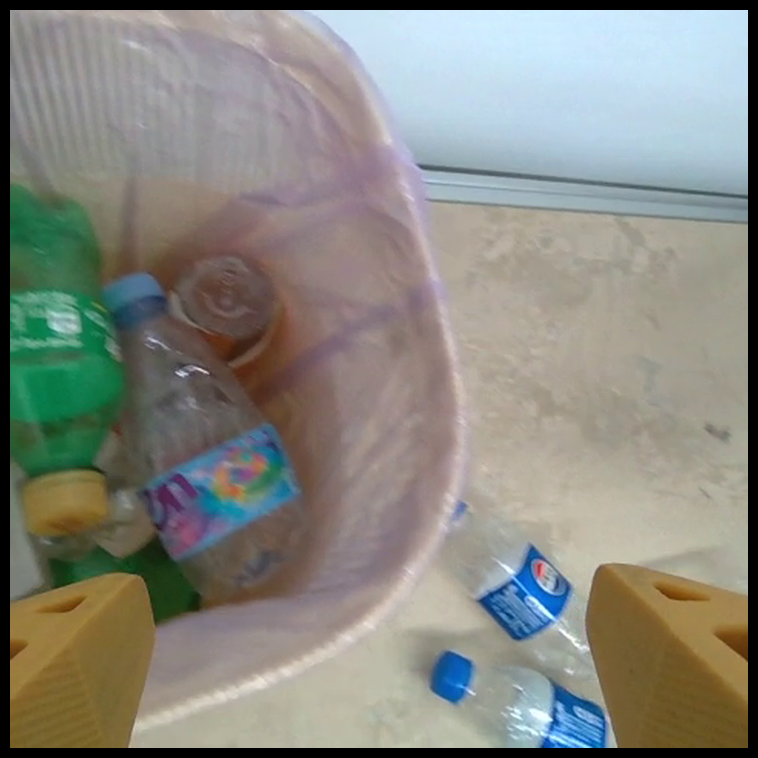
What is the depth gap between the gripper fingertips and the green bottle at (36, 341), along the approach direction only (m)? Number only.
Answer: 0.156
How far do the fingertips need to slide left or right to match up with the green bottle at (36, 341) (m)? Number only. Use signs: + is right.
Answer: -0.134
